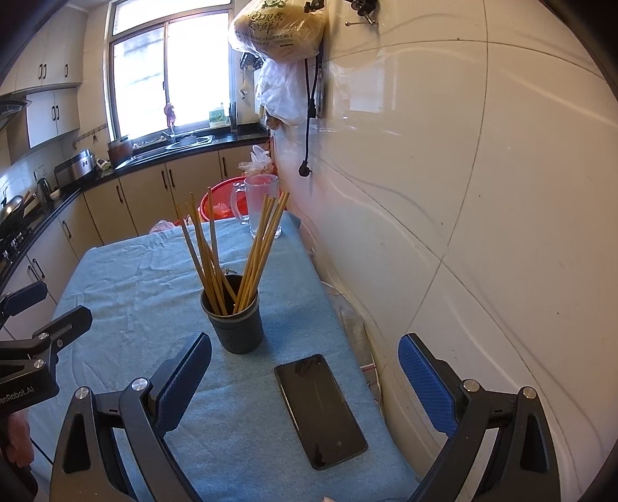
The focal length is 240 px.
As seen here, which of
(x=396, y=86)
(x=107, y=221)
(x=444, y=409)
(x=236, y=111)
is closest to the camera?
(x=444, y=409)

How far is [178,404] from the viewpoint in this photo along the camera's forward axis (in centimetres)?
6.9

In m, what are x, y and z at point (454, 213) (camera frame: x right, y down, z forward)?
(0.188, -0.067, 0.248)

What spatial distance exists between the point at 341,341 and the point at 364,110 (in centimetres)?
42.2

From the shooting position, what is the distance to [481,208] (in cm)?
20.4

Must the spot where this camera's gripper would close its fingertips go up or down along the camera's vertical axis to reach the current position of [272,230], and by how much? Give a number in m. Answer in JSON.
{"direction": "up", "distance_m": 0.084}

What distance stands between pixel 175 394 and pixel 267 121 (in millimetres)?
1170

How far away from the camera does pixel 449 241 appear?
266 millimetres

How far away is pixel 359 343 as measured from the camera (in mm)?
537

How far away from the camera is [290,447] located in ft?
0.784

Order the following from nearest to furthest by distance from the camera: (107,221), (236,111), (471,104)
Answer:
(471,104) < (107,221) < (236,111)

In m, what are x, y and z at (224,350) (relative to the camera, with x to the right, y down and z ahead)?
(-0.126, 0.134, 0.351)

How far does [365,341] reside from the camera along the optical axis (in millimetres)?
544

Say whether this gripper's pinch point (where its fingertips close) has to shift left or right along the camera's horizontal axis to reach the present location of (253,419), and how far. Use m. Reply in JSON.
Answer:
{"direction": "left", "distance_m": 0.068}

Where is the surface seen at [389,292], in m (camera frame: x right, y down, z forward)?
(0.168, 0.049, 0.440)

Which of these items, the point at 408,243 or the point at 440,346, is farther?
the point at 408,243

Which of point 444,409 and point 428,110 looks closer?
point 444,409

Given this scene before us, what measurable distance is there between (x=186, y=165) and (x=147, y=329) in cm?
129.6

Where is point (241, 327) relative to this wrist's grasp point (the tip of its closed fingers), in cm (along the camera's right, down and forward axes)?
(-8.4, 4.4, 17.4)

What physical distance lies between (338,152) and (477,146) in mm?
389

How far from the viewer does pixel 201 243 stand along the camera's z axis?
0.305 meters

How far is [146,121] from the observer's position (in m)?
1.437

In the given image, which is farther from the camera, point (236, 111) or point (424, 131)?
point (236, 111)

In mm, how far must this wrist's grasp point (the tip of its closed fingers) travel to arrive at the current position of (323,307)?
299

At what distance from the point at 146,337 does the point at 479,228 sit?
0.535 metres

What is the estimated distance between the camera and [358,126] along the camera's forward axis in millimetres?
408

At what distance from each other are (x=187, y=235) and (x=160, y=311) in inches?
8.26
